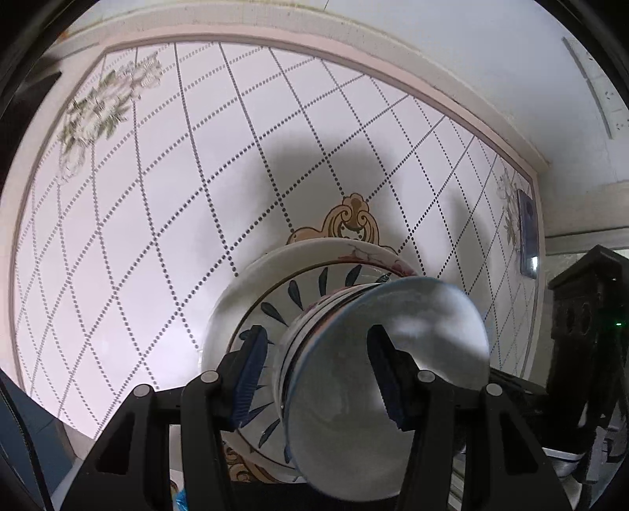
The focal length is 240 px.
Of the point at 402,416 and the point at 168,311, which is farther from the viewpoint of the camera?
the point at 168,311

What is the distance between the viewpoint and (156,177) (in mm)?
165

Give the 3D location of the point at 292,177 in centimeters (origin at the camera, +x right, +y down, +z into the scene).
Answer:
(-2.0, -7.5, 19.5)

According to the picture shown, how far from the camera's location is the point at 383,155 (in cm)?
22.0

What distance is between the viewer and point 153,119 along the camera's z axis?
0.533ft

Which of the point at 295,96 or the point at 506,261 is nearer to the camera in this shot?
the point at 295,96

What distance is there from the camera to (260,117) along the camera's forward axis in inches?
7.45

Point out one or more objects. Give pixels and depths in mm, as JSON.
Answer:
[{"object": "gold scroll emblem", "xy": [333, 223], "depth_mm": 202}]

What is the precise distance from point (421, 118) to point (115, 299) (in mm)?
383

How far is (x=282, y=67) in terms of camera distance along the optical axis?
0.196 meters

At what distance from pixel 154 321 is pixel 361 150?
24.2 centimetres

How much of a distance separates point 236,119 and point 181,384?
23.9 centimetres

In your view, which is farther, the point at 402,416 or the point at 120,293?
the point at 120,293

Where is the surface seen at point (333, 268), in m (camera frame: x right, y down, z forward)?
(0.012, 0.001, 0.158)

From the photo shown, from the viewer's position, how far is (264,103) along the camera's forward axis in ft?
0.625

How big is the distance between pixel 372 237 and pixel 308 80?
0.184 m

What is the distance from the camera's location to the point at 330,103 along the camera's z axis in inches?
8.18

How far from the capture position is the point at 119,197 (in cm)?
15.4
